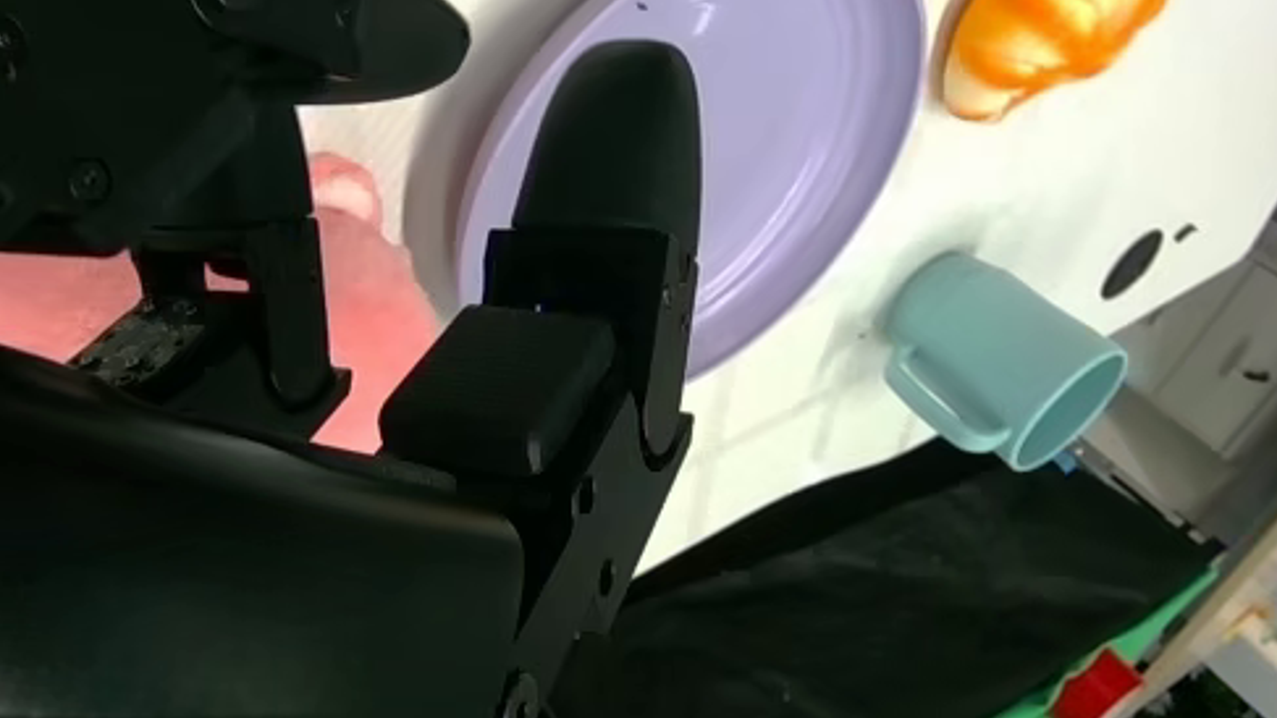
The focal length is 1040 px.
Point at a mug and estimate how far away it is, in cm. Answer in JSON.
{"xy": [997, 368], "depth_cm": 49.2}
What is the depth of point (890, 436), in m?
0.657
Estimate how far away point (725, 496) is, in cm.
58.1
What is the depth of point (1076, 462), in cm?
111.1
